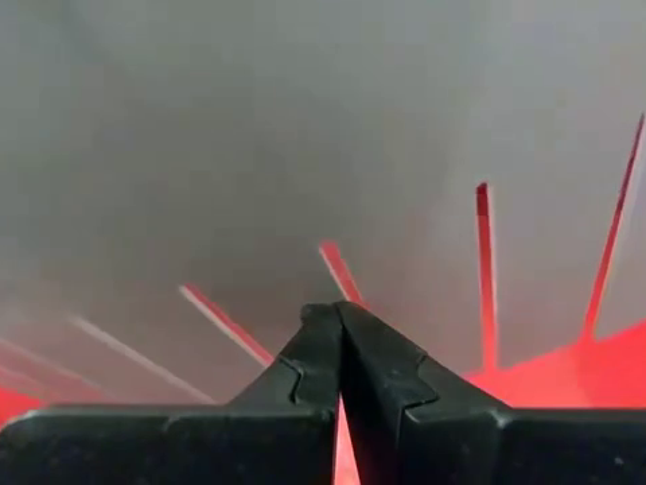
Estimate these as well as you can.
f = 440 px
### does the spot at (510,59) exceed 3.4 cm in distance from the camera
Return a boolean.
true

### Find the depth of the spot at (93,252). [centimetres]
The spot at (93,252) sits about 10.1 cm away.

### depth from camera for the spot at (316,360)
[centimetres]
About 7.2 cm from the camera.

### Give the depth of the spot at (23,72) relative to the camera. [centimetres]
The depth is 7.0 cm.

### how far between the spot at (405,301) and the spot at (23,72)
[centimetres]
10.9 cm

### Tell me the distance from the camera to the spot at (62,61). [centimetres]
I'd say 6.9 cm.

